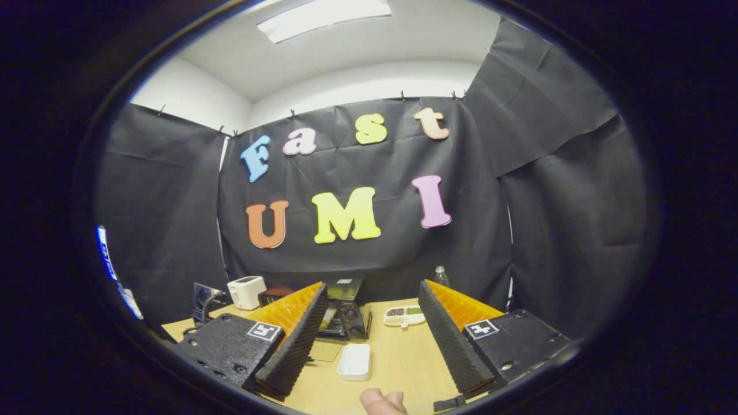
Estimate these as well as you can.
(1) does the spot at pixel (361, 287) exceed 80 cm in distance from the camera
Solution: No
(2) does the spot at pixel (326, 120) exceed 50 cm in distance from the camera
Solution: Yes
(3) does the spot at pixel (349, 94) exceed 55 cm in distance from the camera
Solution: Yes
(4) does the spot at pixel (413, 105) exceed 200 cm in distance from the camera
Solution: No
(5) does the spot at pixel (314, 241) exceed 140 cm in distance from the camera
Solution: No
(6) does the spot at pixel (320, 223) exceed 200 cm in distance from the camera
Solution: No
